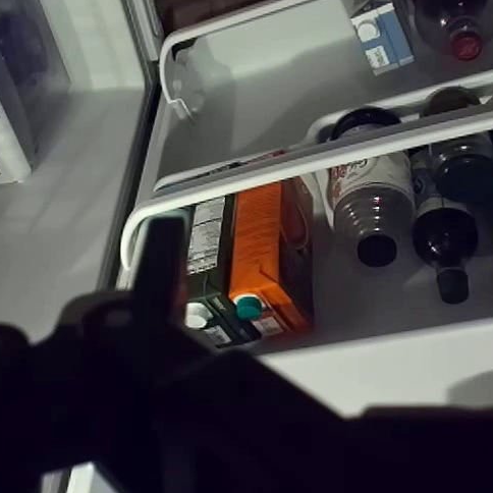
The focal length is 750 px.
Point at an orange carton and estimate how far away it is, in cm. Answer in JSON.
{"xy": [271, 289], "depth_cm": 76.2}
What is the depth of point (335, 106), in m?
1.106
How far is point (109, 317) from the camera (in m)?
0.115
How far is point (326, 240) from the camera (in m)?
0.889
